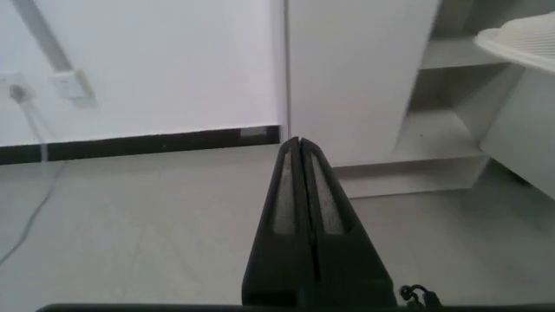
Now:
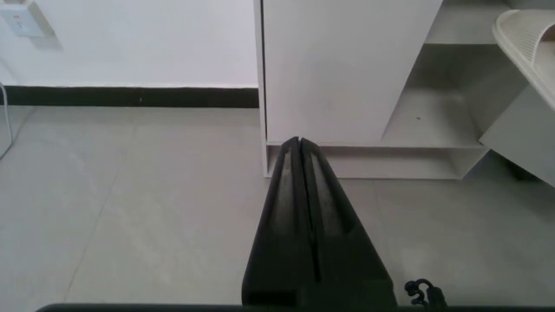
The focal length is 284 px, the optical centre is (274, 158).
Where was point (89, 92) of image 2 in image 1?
[119, 142]
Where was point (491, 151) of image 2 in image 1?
[491, 159]
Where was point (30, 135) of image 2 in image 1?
[65, 186]
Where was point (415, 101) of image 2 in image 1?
[416, 122]
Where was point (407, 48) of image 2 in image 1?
[406, 73]
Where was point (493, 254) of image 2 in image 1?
[514, 252]
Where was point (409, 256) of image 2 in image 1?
[436, 261]
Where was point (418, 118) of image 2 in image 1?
[421, 135]
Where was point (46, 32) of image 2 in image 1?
[87, 92]
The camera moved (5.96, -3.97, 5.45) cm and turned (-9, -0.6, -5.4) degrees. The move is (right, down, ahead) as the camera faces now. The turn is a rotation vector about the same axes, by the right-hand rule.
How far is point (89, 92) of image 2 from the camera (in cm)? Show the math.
Same point in image 1: (119, 142)
Lens distortion: small
Without the rotation = (119, 142) rotated by (9, 0.6, 5.4) degrees = (123, 82)
Shift in x = 123 - 89 = 34 px
Pixels from centre = 123 - 274 = -151 px
Depth = (focal length * move right - pixels from centre * move ahead) / shift = (284 * 5.96 - (-151) * 5.45) / 34 = (1692.64 - (-822.95)) / 34 = 2515.59 / 34 = 74.0 cm
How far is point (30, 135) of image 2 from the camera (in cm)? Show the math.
Same point in image 1: (65, 186)
Lens distortion: small
Without the rotation = (65, 186) rotated by (9, 0.6, 5.4) degrees = (69, 122)
Shift in x = 69 - 30 = 39 px
Pixels from centre = 69 - 274 = -205 px
Depth = (focal length * move right - pixels from centre * move ahead) / shift = (284 * 5.96 - (-205) * 5.45) / 39 = (1692.64 - (-1117.25)) / 39 = 2809.89 / 39 = 72.0 cm
